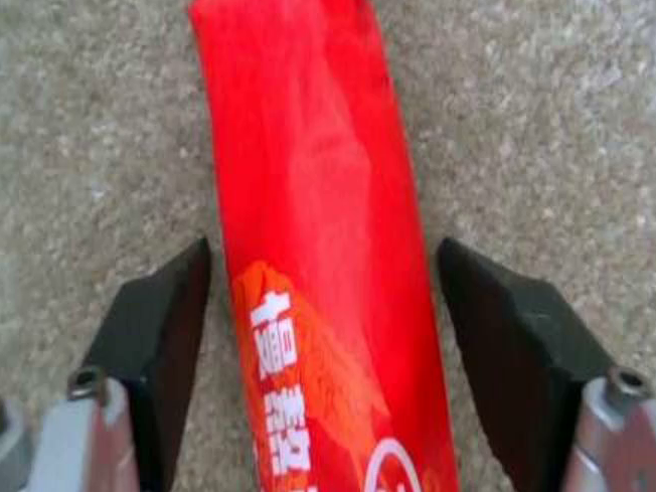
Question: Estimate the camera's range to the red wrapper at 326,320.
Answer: 10.1 centimeters.

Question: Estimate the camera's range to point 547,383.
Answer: 8.4 centimeters.

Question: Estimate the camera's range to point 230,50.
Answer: 12.1 centimeters.

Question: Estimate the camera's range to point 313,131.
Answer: 10.8 centimeters.

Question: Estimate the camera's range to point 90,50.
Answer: 14.2 centimeters.

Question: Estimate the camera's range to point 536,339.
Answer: 8.8 centimeters.

